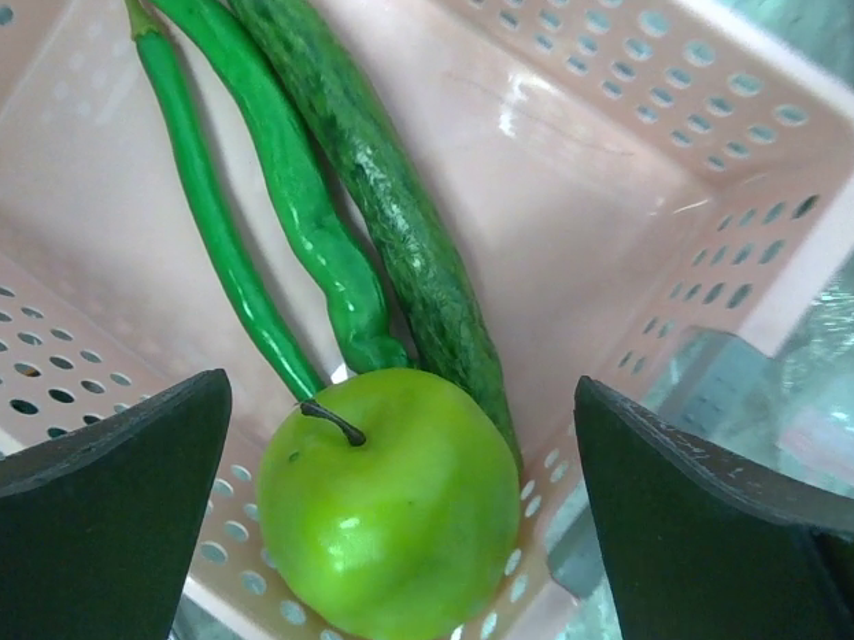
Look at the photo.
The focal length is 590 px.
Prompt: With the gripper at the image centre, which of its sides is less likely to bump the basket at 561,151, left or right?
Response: left

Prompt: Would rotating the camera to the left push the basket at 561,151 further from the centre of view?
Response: yes

